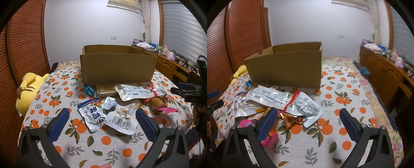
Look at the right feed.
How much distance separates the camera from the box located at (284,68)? 0.2 m from the camera.
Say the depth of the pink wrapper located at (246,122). The camera is 0.1 m from the pink wrapper located at (246,122).
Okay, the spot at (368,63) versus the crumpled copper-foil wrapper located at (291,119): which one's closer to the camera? The crumpled copper-foil wrapper located at (291,119), I think.
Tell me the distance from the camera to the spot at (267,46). I'd say 1.2 m.
